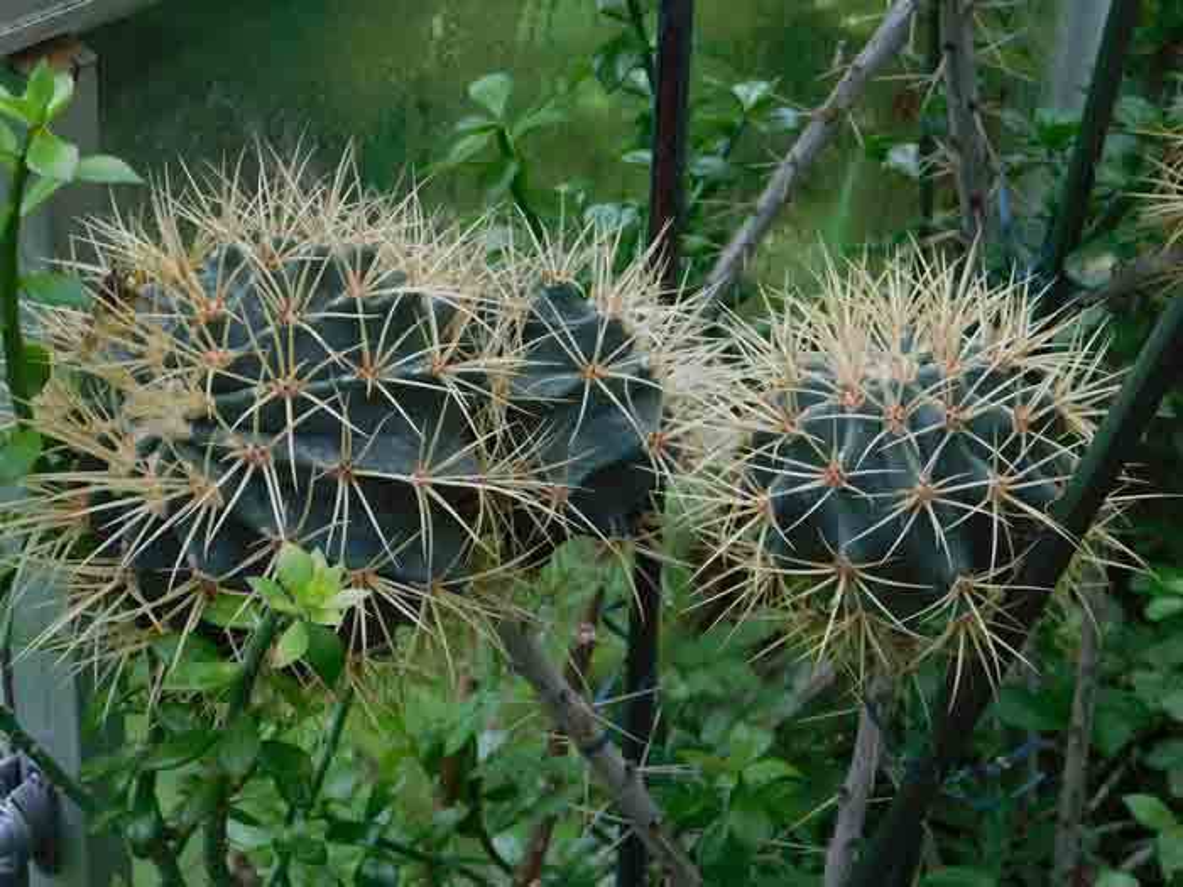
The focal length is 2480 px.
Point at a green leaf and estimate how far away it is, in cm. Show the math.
Pixel: (201, 676)
Opposite edges: (164, 681), (240, 671)
Apparent size = sqrt((240 - 164)^2 + (681 - 671)^2) = 77 px
True size: about 1.8 cm
Depth = focal length * true size / apparent size = 2480 * 1.8 / 77 = 58.0 cm
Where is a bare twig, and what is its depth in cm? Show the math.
Pixel: (1079, 729)
Opposite edges: (1065, 881), (1095, 566)
Apparent size = sqrt((1095 - 1065)^2 + (881 - 566)^2) = 316 px
True size: about 10.6 cm
Depth = focal length * true size / apparent size = 2480 * 10.6 / 316 = 83.2 cm
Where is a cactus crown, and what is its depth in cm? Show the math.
Pixel: (342, 404)
Opposite edges: (48, 435), (697, 359)
Apparent size = sqrt((697 - 48)^2 + (435 - 359)^2) = 653 px
True size: about 15.4 cm
Depth = focal length * true size / apparent size = 2480 * 15.4 / 653 = 58.5 cm
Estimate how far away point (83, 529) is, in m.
0.586
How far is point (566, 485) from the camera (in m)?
0.586
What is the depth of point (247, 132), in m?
0.864
